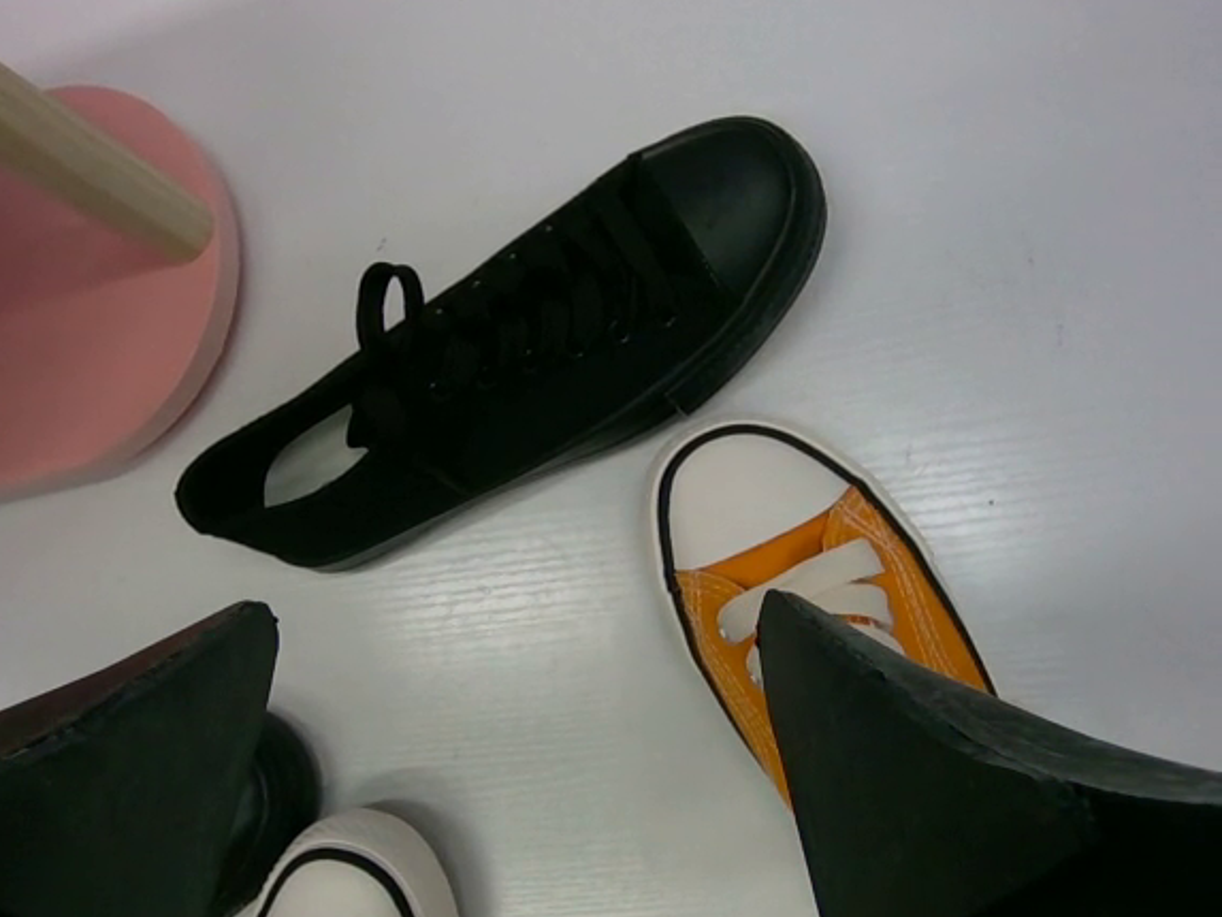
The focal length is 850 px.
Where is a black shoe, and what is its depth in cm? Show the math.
Location: (519, 350)
Edges: (178, 503), (826, 202)
Size in the image = sqrt((826 - 178)^2 + (503 - 202)^2) = 714 px
Real size ≈ 24.6 cm
Depth = focal length * real size / size in the image = 850 * 24.6 / 714 = 29.3 cm
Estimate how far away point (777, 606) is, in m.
0.140
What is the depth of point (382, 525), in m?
0.311
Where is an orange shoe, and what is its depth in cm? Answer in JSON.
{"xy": [764, 502], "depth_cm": 27.3}
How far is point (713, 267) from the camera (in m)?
0.286
